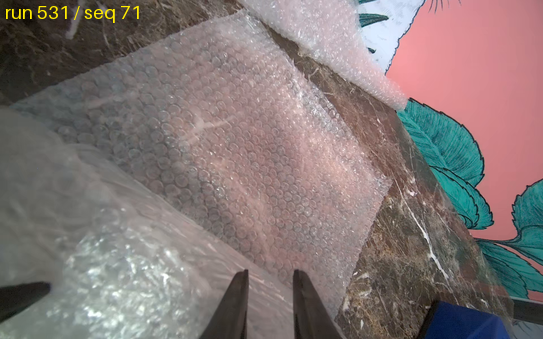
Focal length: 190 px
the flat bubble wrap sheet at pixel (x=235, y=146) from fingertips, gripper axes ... Left 1 in, up 1 in, forward 5 in.
